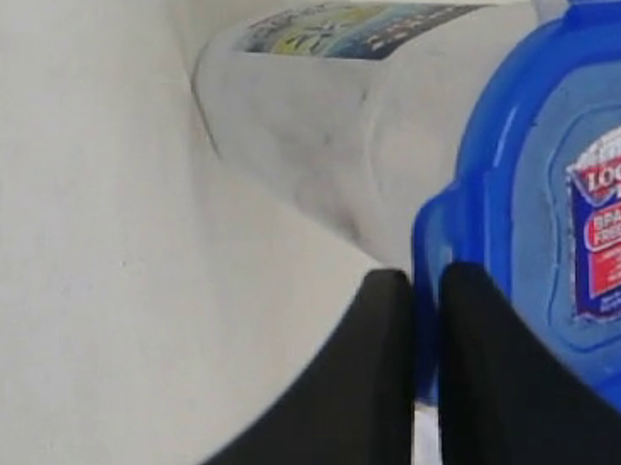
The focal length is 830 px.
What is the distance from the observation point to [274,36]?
0.253 meters

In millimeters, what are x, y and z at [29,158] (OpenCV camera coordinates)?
(-89, -24, 277)

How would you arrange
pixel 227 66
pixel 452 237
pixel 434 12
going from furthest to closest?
pixel 227 66
pixel 434 12
pixel 452 237

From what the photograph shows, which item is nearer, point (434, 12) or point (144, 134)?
point (434, 12)

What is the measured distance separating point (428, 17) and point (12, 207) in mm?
153

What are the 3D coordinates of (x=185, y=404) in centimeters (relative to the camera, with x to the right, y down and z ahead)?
(-4.6, 6.4, 32.9)

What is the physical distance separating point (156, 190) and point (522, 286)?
0.590 feet

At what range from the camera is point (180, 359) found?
32.3 centimetres

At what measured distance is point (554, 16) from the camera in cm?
14.1

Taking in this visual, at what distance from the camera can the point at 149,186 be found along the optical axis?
0.299m

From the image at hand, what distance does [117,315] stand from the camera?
0.306 meters

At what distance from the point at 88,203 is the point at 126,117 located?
0.103 ft

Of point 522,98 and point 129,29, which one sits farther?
point 129,29

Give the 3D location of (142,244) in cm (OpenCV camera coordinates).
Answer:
(-5.8, 0.4, 30.3)

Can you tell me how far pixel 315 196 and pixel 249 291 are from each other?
0.103 meters

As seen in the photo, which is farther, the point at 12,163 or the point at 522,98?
the point at 12,163

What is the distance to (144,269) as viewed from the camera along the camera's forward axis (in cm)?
30.6

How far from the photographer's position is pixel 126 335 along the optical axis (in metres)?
0.310

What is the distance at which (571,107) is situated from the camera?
0.464 ft

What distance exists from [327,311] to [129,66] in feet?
0.423

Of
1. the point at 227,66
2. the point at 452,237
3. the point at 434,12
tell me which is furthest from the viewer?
the point at 227,66

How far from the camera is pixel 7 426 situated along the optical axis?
0.982ft

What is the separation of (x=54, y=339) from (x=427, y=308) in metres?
0.198
